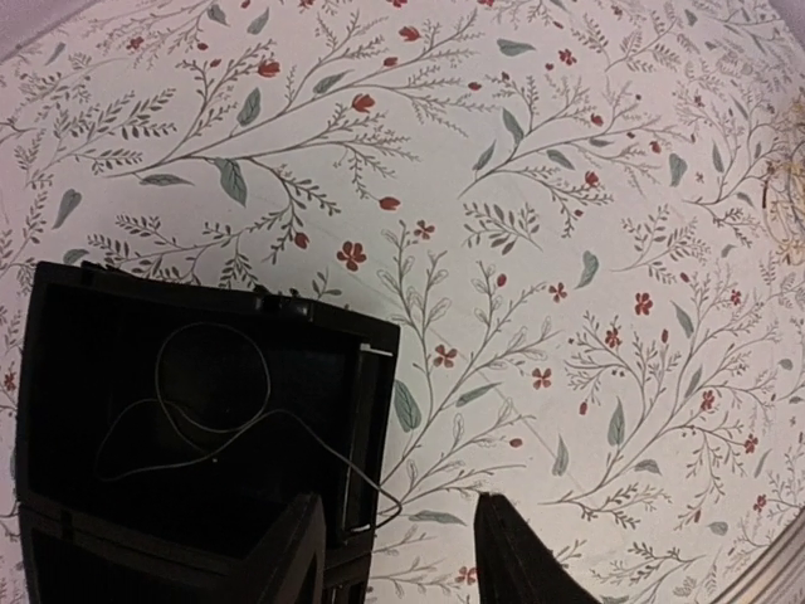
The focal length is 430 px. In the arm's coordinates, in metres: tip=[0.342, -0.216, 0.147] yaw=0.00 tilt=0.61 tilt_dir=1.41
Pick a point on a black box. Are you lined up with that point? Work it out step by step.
Black box: at (365, 415)
Spot straight below the gripper: (375, 439)
Gap right in the picture ~ -0.005 m
Gap up in the picture ~ 0.012 m
Picture right, in the arm's axes = (cos(yaw), sin(yaw)) = (cos(0.00), sin(0.00)) = (1.000, 0.000)
Picture up, in the arm's axes = (-sin(yaw), cos(yaw)) = (0.000, 1.000)
Move = gap right * picture right + gap up * picture up = -0.005 * (1.000, 0.000) + 0.012 * (0.000, 1.000) = (-0.005, 0.012) m
New position = tip + move = (0.342, -0.216) + (-0.005, 0.012) = (0.337, -0.204) m
Distance to move = sqrt((-0.005)**2 + 0.012**2) = 0.013 m
Lined up (within 0.02 m)? 0.013 < 0.02, so yes
